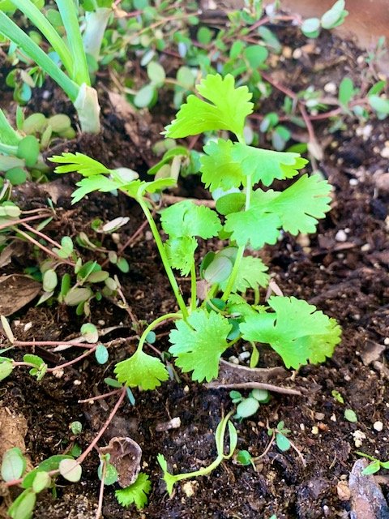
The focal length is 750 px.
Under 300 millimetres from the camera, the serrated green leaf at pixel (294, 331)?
Yes
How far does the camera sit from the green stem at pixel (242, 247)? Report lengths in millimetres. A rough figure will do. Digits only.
203
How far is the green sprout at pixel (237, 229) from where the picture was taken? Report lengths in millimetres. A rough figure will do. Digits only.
193
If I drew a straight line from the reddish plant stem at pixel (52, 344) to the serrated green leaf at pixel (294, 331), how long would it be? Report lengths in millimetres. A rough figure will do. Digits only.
69
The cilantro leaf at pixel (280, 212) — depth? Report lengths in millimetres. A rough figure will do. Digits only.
194
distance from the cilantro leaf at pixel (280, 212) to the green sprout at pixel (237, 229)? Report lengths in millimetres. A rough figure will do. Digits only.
12
